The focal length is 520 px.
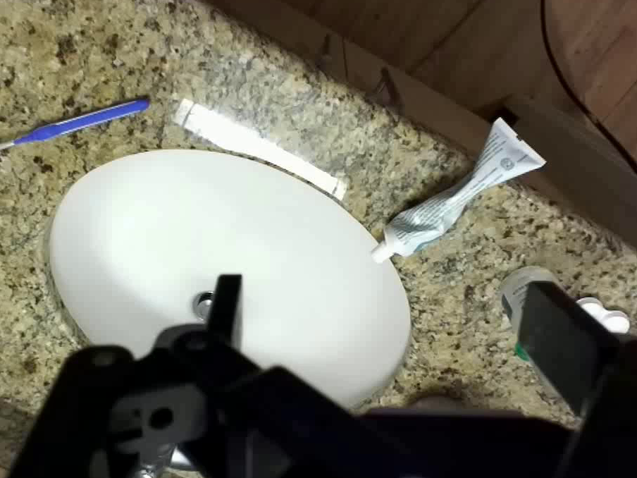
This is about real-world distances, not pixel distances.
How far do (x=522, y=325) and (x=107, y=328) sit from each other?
0.548 m

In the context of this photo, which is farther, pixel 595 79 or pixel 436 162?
pixel 595 79

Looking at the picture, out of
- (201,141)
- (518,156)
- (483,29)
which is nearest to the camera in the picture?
(518,156)

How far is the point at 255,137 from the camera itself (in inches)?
19.20

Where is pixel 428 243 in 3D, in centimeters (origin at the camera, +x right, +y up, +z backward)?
(10.8, -0.4, -51.3)

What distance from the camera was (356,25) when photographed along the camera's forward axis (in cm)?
127.2

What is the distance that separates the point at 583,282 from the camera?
54.9 centimetres

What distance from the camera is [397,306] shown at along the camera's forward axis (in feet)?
1.894

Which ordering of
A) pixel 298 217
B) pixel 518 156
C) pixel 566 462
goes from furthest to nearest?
1. pixel 298 217
2. pixel 518 156
3. pixel 566 462

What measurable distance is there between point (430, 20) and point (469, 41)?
11.1cm

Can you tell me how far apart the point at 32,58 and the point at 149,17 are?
0.382ft

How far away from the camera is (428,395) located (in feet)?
2.076

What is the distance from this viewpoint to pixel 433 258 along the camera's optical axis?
544 millimetres

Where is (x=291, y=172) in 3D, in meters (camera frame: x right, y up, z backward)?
(-0.027, 0.066, -0.507)

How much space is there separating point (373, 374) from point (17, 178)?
445mm

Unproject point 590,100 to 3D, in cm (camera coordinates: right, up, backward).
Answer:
(68.3, 34.9, -133.6)

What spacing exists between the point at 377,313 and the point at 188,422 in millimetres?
480

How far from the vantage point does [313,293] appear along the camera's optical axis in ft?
1.891

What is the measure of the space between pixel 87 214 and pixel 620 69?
1.303m

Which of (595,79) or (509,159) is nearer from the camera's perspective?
(509,159)

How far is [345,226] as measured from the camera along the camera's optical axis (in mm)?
536

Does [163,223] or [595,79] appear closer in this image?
[163,223]

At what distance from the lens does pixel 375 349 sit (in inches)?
23.78
